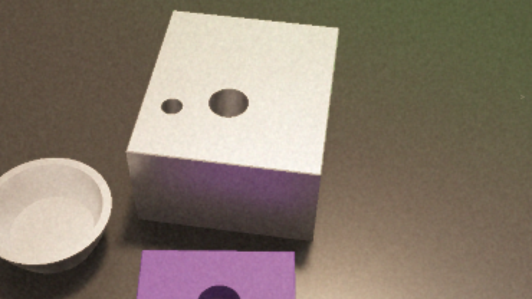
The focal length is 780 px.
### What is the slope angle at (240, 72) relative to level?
0 deg.

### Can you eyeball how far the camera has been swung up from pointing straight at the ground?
41 deg.

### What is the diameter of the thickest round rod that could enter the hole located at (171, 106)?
1.0 centimetres.

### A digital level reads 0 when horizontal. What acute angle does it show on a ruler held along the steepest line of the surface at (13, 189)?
70 deg.

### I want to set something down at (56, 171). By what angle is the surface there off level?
71 deg.

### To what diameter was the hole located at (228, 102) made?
1.7 centimetres.

